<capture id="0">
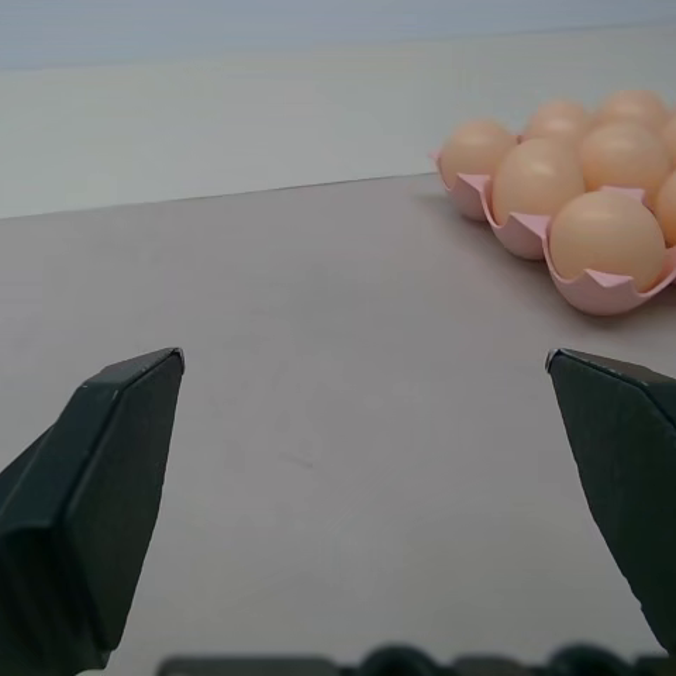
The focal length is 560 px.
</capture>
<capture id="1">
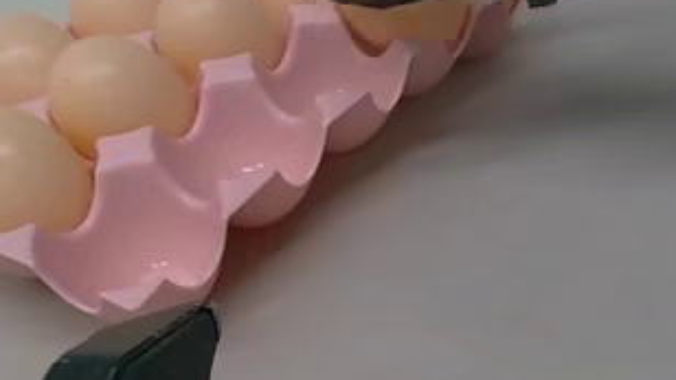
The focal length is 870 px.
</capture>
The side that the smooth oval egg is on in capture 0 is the right.
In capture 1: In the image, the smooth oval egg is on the left.
